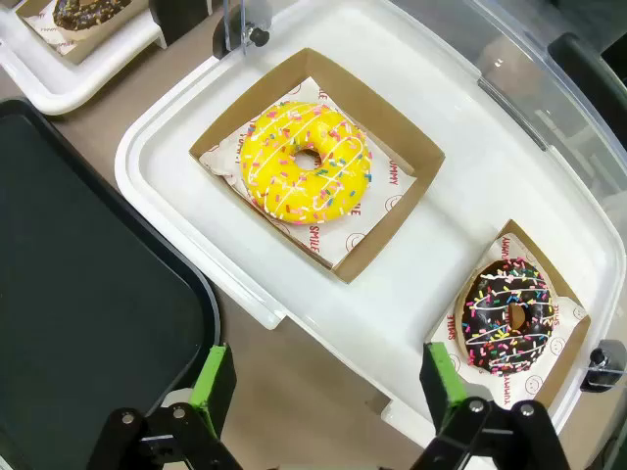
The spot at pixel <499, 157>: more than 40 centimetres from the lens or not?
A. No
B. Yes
A

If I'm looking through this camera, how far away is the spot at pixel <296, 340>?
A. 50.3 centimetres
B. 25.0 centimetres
B

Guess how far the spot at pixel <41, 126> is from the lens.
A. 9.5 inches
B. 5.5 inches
A

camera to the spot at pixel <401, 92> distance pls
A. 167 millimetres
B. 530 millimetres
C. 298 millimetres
C

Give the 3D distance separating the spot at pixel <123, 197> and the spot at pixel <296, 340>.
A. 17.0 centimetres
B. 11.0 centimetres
A

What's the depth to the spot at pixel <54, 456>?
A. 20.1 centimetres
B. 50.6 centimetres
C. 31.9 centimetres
A

